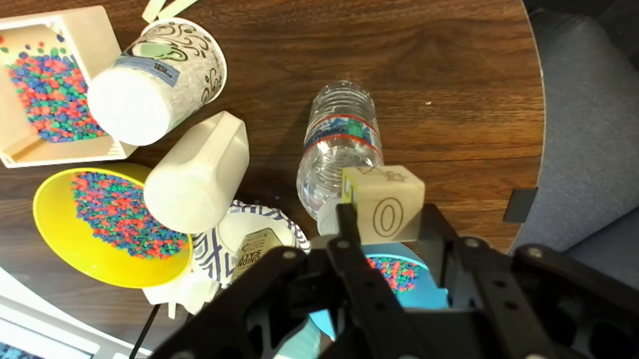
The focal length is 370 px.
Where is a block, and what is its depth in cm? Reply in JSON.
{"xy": [382, 188], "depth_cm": 15.6}
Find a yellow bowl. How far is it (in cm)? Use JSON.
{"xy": [125, 270], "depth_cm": 46.8}
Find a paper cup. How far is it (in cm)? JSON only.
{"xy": [162, 80], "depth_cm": 27.6}
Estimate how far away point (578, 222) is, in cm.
126.2
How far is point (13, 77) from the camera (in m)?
0.379
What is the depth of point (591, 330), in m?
0.102
